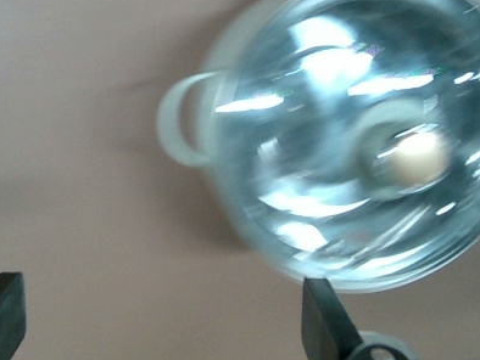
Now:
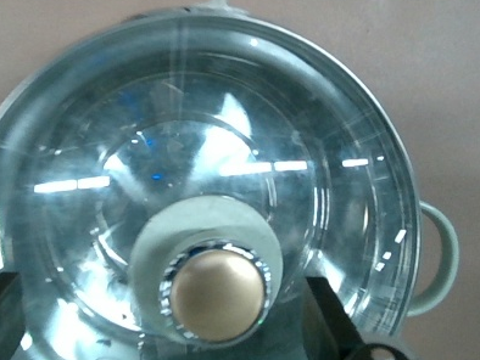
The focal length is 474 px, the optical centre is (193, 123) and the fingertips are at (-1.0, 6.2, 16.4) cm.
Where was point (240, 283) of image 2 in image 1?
[434, 151]
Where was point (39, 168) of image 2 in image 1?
[272, 85]
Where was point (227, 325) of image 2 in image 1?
[426, 174]
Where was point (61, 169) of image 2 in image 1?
[288, 86]
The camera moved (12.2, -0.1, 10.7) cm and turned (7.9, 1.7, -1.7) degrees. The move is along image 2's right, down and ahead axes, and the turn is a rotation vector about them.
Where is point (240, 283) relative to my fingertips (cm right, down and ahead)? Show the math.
Match in image 1: (434, 151)
Lens distortion: small
With the camera's turn undone = (434, 151) rotated by (-7.9, -1.7, 1.7) degrees = (419, 224)
Shift in x = 419 − 240 = 179 px
Pixels from centre = 419 − 193 = 226 px
Depth = (focal length × move right − pixels from centre × move ahead) ÷ shift = (474 × 12.2 − 226 × 10.7) ÷ 179 = (5782.8 − 2418.2) ÷ 179 = 3364.6 ÷ 179 = 18.8 cm
Right of the camera = (x − centre x) × depth ÷ focal length = (240 − 193) × 18.8 ÷ 474 = 1.9 cm
Down from the camera = (y − centre y) × depth ÷ focal length = (283 − 123) × 18.8 ÷ 474 = 6.3 cm
Offset = (right, down, depth) − fingertips = (1.9, 6.3, 18.8) − (-1.0, 6.2, 16.4) = (2.9, 0.1, 2.4) cm
Would closing now pinch that exact spot? no
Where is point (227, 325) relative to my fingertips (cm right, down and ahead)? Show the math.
Match in image 1: (426, 174)
Lens distortion: small
With the camera's turn undone = (426, 174) rotated by (-7.9, -1.7, 1.7) degrees = (412, 247)
Shift in x = 412 − 227 = 185 px
Pixels from centre = 412 − 193 = 219 px
Depth = (focal length × move right − pixels from centre × move ahead) ÷ shift = (474 × 12.2 − 219 × 10.7) ÷ 185 = (5782.8 − 2343.3) ÷ 185 = 3439.5 ÷ 185 = 18.6 cm
Right of the camera = (x − centre x) × depth ÷ focal length = (227 − 193) × 18.6 ÷ 474 = 1.3 cm
Down from the camera = (y − centre y) × depth ÷ focal length = (325 − 123) × 18.6 ÷ 474 = 7.9 cm
Offset = (right, down, depth) − fingertips = (1.3, 7.9, 18.6) − (-1.0, 6.2, 16.4) = (2.3, 1.7, 2.2) cm
Would closing now pinch that exact spot? no
